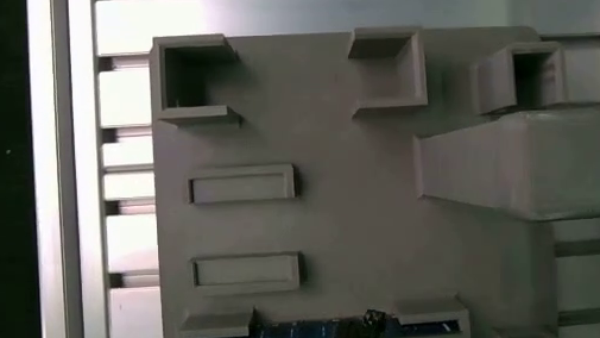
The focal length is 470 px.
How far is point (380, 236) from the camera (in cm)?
25.6
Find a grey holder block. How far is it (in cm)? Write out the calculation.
Location: (523, 164)
Endpoints: (513, 115), (519, 217)
Size in the image = sqrt((519 - 513)^2 + (217 - 115)^2) = 102 px
Real size: about 2.7 cm
Distance = focal length * real size / size in the image = 470 * 2.7 / 102 = 12.4 cm
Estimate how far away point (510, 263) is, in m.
0.261
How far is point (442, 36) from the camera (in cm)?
26.1
